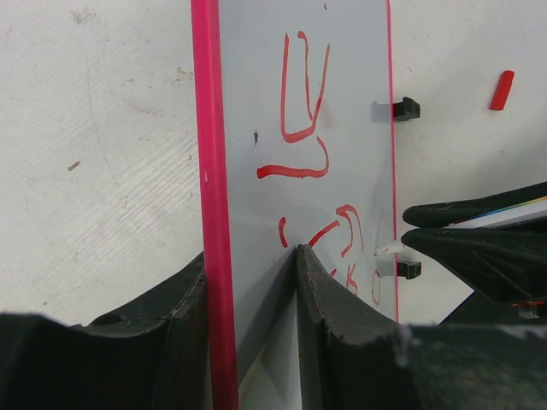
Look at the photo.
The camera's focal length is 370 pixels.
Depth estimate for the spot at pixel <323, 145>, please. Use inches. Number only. 7.0
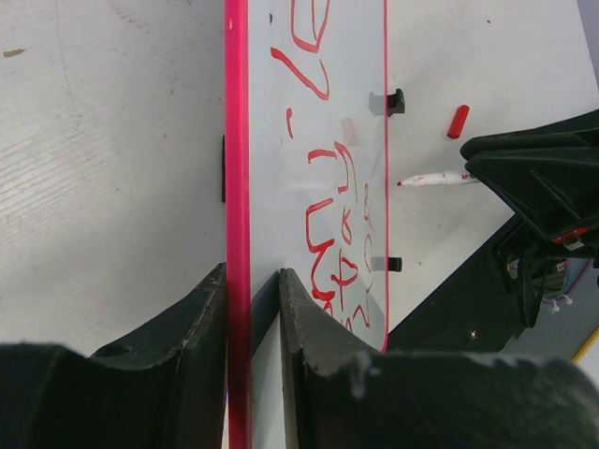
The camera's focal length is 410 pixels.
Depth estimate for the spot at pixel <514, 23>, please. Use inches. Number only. 21.0
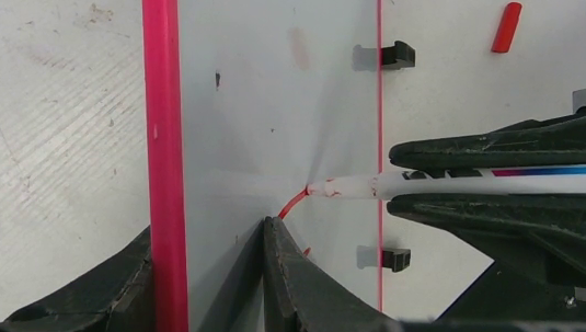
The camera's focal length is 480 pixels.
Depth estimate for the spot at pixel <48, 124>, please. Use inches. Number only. 12.0
